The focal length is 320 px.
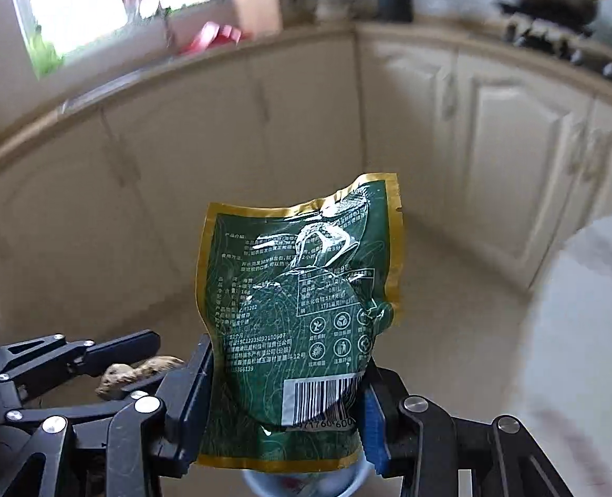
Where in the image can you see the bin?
[260, 489]

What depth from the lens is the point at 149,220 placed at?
86.8cm

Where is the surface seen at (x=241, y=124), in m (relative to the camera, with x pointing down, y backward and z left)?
(-0.365, -0.887, 0.183)

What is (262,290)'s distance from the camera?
10.3 centimetres

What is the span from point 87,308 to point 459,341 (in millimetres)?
1172

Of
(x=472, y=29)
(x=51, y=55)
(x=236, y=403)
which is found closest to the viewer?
(x=236, y=403)

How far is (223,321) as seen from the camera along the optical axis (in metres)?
0.103

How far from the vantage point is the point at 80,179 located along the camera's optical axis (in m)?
0.675

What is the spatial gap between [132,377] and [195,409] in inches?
4.46

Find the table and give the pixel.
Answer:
(598,343)

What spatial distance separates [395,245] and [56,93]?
137.5 cm

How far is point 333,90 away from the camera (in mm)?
1012

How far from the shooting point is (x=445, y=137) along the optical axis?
0.895m

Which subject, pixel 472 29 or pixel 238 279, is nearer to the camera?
pixel 238 279

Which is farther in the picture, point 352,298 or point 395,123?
point 395,123

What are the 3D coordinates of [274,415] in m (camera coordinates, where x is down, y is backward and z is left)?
(0.046, -0.082, 0.008)

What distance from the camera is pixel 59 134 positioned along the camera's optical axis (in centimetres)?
58.1

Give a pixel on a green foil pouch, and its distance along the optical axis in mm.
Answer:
[303, 312], 95 mm

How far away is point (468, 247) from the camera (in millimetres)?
1047

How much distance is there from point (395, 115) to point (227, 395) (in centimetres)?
109.6
